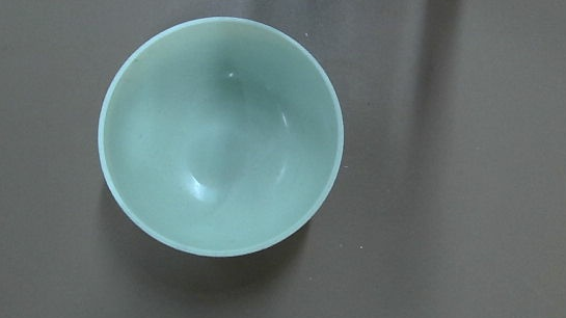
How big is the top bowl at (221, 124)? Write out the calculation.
Actual span ~ 13.4 cm
Edge pixels: (99, 137), (342, 137)
Apparent span = 342 - 99 = 243 px
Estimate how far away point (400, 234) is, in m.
0.31
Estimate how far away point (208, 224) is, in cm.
29.3
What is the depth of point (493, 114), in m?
0.33
